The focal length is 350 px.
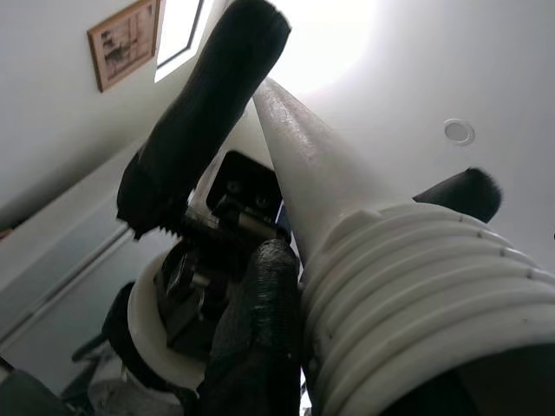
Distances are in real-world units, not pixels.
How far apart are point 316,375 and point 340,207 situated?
3.6 cm

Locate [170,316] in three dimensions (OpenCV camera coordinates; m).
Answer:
(-0.042, 0.043, 0.136)

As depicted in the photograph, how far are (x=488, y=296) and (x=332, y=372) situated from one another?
1.23 inches

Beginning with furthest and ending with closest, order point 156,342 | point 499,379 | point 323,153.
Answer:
point 156,342, point 323,153, point 499,379

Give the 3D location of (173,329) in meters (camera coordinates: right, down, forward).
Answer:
(-0.041, 0.047, 0.134)

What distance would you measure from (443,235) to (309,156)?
0.141 feet

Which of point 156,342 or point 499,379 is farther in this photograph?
point 156,342

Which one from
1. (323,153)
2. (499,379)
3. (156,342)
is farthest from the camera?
(156,342)

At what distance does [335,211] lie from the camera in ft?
0.267

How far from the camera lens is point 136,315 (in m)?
0.140

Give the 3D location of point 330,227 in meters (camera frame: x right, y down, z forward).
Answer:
(0.011, 0.005, 0.079)

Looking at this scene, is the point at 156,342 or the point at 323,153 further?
the point at 156,342

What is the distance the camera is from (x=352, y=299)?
0.064 metres

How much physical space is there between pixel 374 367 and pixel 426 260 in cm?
2.1

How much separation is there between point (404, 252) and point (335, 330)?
19 mm

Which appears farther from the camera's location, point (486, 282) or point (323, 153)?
point (323, 153)

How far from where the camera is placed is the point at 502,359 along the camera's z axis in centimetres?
5.7

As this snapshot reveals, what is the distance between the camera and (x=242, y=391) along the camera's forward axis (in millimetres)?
62

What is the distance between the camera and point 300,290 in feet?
0.235

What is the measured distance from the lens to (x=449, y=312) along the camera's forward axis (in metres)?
0.061

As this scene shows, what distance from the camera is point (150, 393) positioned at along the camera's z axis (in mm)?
167

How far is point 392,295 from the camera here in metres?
0.064
